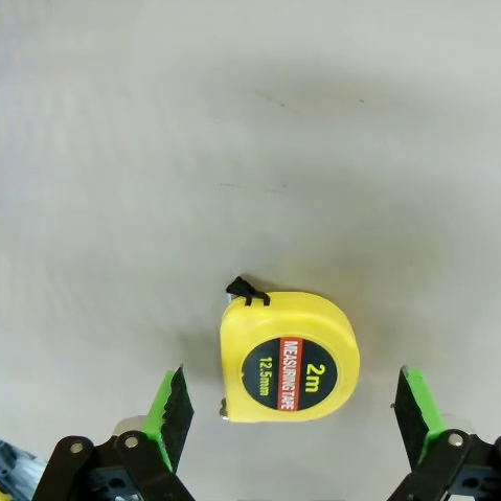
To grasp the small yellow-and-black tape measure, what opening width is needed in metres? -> 0.054 meters.
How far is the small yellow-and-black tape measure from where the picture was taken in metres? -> 0.148 meters.
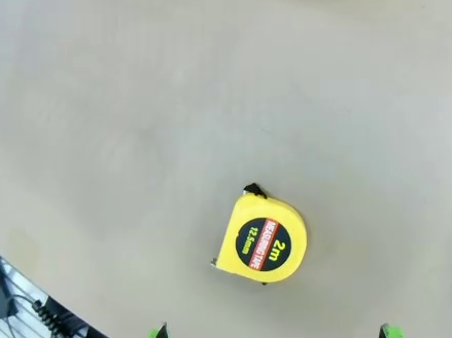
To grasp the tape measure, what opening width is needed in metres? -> 0.057 meters.
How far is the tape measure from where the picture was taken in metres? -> 0.257 meters.
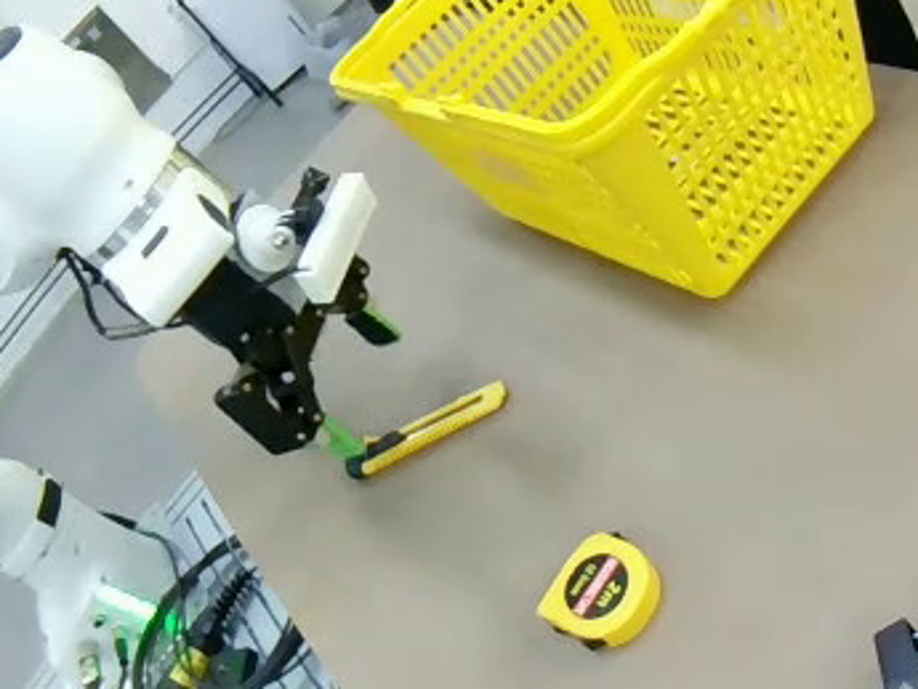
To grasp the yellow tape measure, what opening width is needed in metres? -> 0.060 meters.
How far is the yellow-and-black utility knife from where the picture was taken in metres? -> 0.691 meters.
